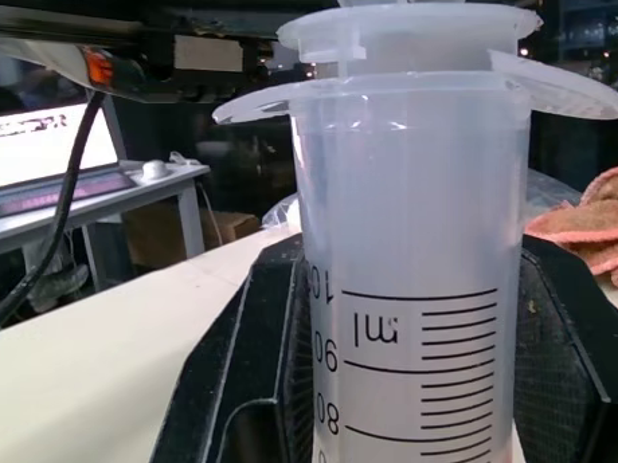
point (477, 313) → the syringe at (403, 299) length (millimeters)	10
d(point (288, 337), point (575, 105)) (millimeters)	55
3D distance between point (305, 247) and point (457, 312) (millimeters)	23
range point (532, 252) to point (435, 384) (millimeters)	24
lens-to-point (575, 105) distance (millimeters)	78
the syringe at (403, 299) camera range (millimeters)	68
